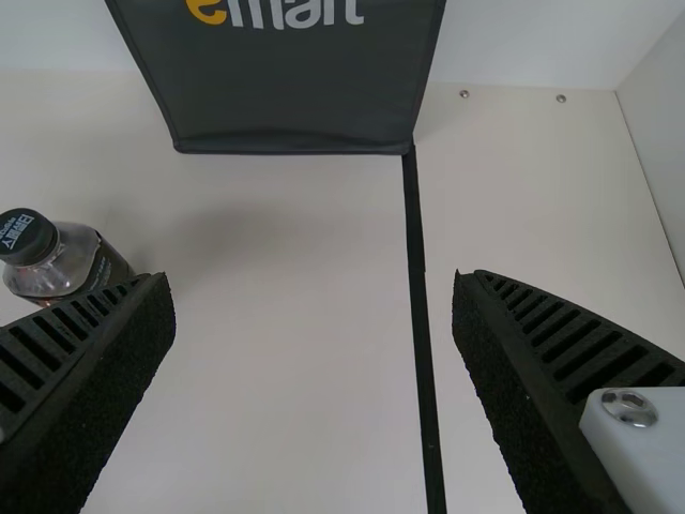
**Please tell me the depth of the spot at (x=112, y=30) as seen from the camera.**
~0.523 meters

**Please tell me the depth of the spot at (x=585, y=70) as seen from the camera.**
~0.577 meters

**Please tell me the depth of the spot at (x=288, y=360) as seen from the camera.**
~0.422 meters

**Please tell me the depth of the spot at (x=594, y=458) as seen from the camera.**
~0.059 meters

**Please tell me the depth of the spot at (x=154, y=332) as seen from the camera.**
~0.104 meters

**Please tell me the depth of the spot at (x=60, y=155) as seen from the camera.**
~0.514 meters

